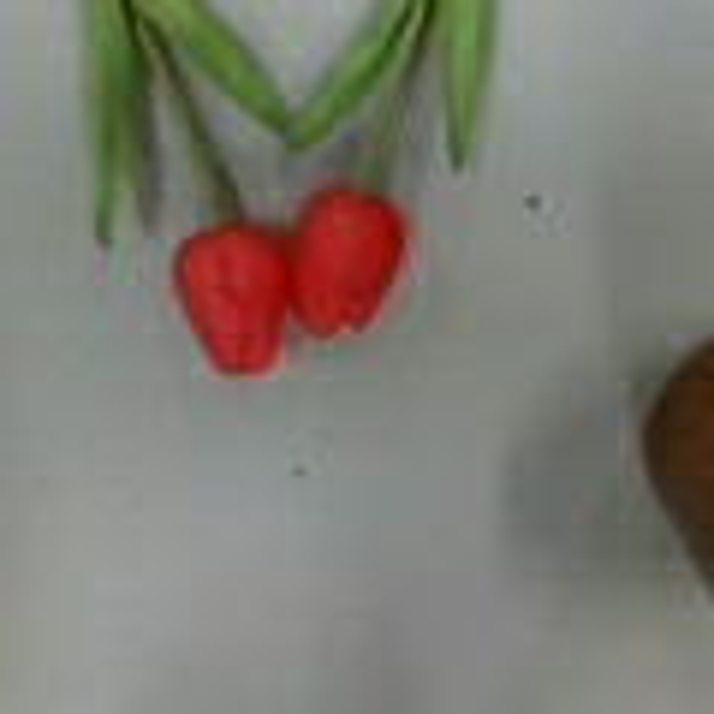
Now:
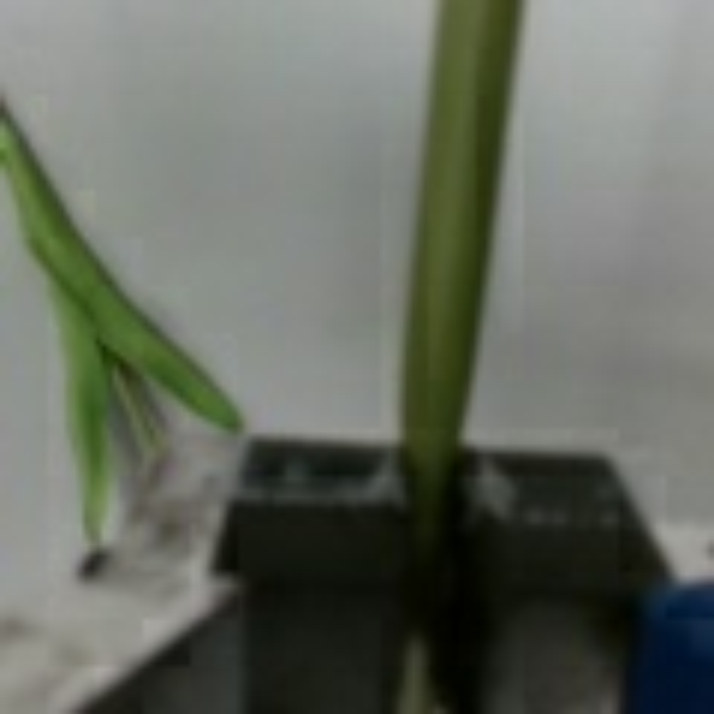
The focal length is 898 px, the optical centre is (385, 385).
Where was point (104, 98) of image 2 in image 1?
out of view
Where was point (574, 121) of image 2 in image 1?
out of view
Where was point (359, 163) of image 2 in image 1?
out of view
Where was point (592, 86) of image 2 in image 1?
out of view
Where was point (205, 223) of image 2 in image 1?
out of view
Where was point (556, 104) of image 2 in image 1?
out of view
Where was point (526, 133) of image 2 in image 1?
out of view
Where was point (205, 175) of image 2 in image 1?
out of view
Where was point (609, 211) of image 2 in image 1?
out of view
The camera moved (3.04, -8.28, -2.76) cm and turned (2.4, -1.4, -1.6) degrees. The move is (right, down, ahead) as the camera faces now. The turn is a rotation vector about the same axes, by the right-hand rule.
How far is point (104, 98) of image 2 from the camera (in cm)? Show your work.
In image 1: out of view, so can't triangulate
Depth ≈ 27.4 cm
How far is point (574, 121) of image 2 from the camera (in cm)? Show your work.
In image 1: out of view, so can't triangulate
Depth ≈ 27.4 cm
